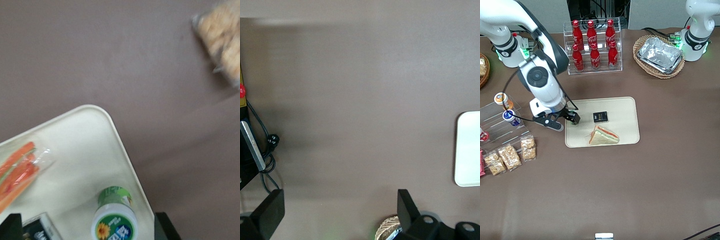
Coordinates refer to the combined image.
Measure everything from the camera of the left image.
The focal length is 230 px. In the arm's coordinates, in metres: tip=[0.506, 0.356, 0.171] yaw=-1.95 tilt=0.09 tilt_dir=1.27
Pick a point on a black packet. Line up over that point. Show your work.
Black packet: at (36, 238)
Going straight down, the gripper lands at: (108, 157)
Error right in the picture ≈ -0.107 m
Error up in the picture ≈ -0.114 m
Picture right, in the arm's axes = (cos(yaw), sin(yaw)) = (cos(-1.95), sin(-1.95)) = (-0.370, -0.929)
Picture up, in the arm's axes = (-sin(yaw), cos(yaw)) = (0.929, -0.370)
Move = error right × picture right + error up × picture up = -0.107 × (-0.370, -0.929) + (-0.114) × (0.929, -0.370) = (-0.066, 0.142) m
New position = tip + move = (0.506, 0.356) + (-0.066, 0.142) = (0.440, 0.498) m
Distance to move = √((-0.066)² + 0.142²) = 0.157 m
Lined up already (within 0.02 m)? 0.157 ≥ 0.02, so no
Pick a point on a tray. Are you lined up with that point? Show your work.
Tray: at (85, 143)
Going straight down, the gripper lands at: (108, 157)
Error right in the picture ≈ -0.033 m
Error up in the picture ≈ 0.021 m
Picture right, in the arm's axes = (cos(yaw), sin(yaw)) = (cos(-1.95), sin(-1.95)) = (-0.370, -0.929)
Picture up, in the arm's axes = (-sin(yaw), cos(yaw)) = (0.929, -0.370)
Move = error right × picture right + error up × picture up = -0.033 × (-0.370, -0.929) + 0.021 × (0.929, -0.370) = (0.032, 0.023) m
New position = tip + move = (0.506, 0.356) + (0.032, 0.023) = (0.538, 0.379) m
Distance to move = √(0.032² + 0.023²) = 0.039 m
Lined up (within 0.02 m)? 0.039 ≥ 0.02, so no
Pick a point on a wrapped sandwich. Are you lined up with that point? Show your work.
Wrapped sandwich: at (5, 178)
Going straight down, the gripper lands at: (108, 157)
Error right in the picture ≈ -0.124 m
Error up in the picture ≈ -0.012 m
Picture right, in the arm's axes = (cos(yaw), sin(yaw)) = (cos(-1.95), sin(-1.95)) = (-0.370, -0.929)
Picture up, in the arm's axes = (-sin(yaw), cos(yaw)) = (0.929, -0.370)
Move = error right × picture right + error up × picture up = -0.124 × (-0.370, -0.929) + (-0.012) × (0.929, -0.370) = (0.035, 0.120) m
New position = tip + move = (0.506, 0.356) + (0.035, 0.120) = (0.541, 0.476) m
Distance to move = √(0.035² + 0.120²) = 0.125 m
Lined up (within 0.02 m)? 0.125 ≥ 0.02, so no
